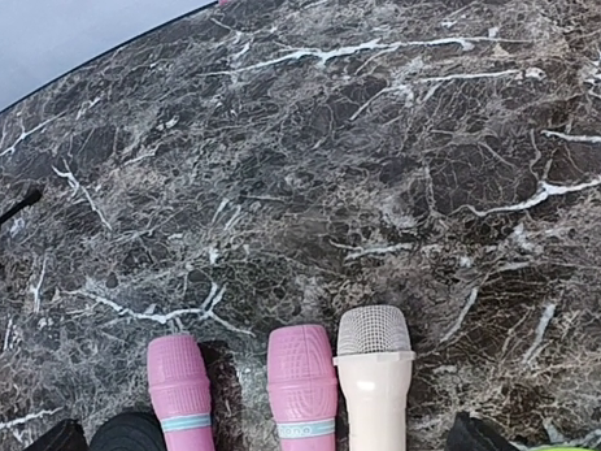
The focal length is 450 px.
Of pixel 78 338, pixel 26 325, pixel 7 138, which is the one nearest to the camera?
pixel 78 338

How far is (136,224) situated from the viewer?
1.336ft

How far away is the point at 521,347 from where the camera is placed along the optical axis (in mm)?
253

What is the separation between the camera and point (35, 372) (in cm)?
39.3

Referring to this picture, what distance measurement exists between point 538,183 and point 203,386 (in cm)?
27.6

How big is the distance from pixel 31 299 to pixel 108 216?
140mm

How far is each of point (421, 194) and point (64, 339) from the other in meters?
0.359

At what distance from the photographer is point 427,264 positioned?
29.6 cm

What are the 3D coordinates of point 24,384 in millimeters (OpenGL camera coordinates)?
(-295, -173, -394)

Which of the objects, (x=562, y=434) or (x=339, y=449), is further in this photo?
(x=339, y=449)

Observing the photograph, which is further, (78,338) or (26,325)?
(26,325)

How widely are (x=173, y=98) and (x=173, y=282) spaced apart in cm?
20.8

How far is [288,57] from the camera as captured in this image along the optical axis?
412 mm

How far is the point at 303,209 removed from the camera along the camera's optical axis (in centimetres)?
34.6

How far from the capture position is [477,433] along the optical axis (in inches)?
3.35

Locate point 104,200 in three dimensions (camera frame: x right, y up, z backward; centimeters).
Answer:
(-20.6, 2.6, -43.7)

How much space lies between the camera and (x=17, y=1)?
0.466 meters

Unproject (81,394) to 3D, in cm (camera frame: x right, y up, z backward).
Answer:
(-20.4, -16.0, -36.2)

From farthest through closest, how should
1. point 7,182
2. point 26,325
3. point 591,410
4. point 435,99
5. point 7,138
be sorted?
point 7,138
point 7,182
point 26,325
point 435,99
point 591,410

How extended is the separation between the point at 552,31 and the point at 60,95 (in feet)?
2.021

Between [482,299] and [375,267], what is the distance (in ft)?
0.255

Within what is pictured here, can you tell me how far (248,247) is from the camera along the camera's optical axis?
1.153 ft

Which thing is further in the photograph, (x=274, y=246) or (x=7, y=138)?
(x=7, y=138)
